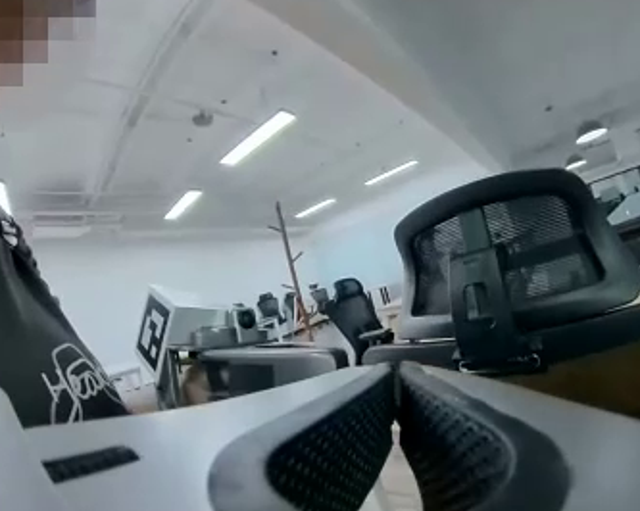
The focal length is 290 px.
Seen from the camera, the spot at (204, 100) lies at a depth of 3.25m.
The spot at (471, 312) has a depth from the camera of 0.28m.
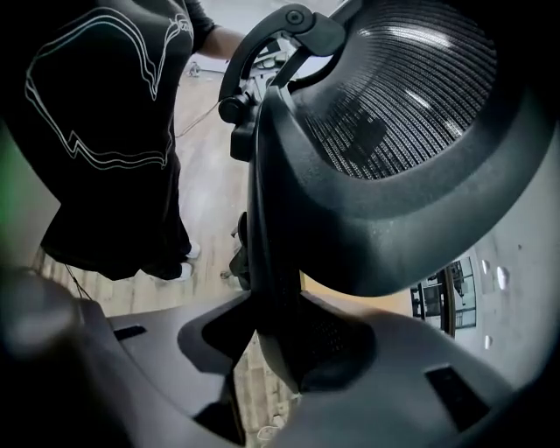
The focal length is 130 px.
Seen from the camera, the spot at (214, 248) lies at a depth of 0.96m.
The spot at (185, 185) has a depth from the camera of 1.05m.
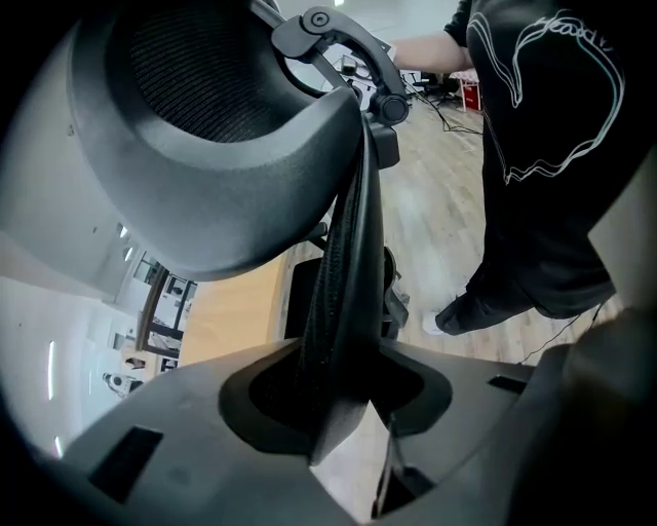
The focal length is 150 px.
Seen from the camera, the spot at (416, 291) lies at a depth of 0.93m.
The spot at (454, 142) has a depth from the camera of 1.34m.
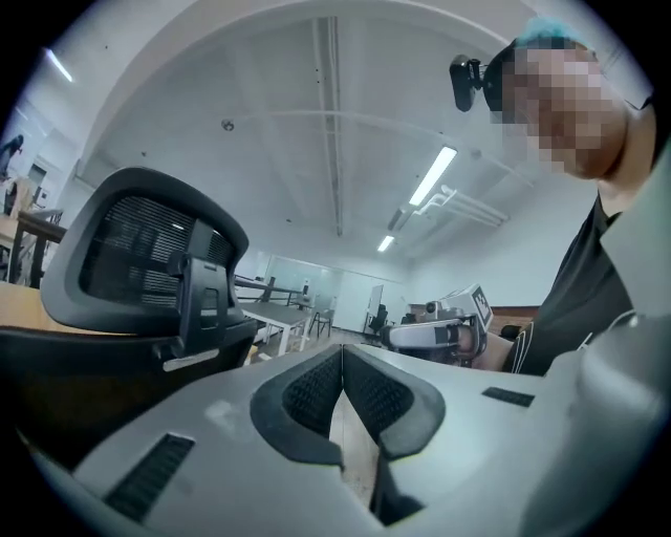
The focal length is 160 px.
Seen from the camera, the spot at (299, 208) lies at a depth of 4.49m.
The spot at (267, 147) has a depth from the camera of 2.41m.
